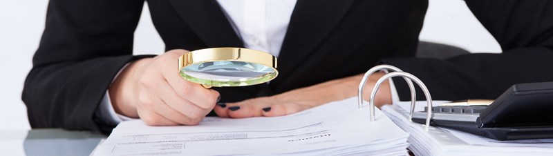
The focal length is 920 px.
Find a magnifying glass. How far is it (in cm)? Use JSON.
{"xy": [227, 67], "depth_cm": 91.7}
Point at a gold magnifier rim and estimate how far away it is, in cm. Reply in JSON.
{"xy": [228, 56], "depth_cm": 87.1}
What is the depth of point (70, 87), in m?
1.329
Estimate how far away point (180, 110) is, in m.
1.082
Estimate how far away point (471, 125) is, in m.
0.909
